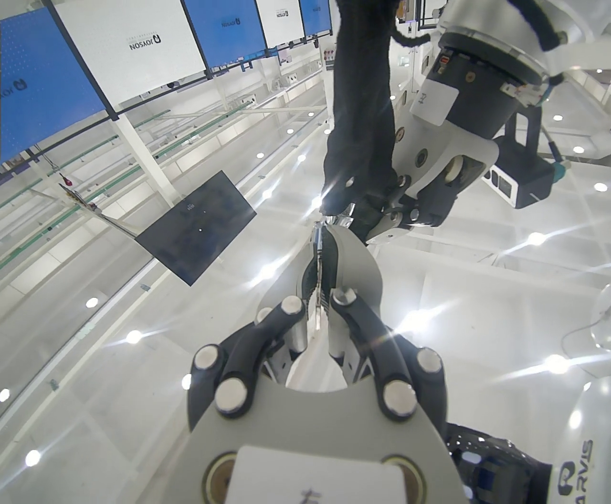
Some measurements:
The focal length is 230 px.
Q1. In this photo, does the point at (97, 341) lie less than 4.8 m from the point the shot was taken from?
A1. Yes.

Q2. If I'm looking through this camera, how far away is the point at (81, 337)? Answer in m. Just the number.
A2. 2.94

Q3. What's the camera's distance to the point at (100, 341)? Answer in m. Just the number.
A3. 3.05

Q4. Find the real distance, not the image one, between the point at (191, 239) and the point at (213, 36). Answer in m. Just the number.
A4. 2.65

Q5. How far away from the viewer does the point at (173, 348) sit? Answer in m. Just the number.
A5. 4.20

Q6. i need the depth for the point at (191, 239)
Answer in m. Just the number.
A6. 2.80

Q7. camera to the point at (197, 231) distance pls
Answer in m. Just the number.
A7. 2.87

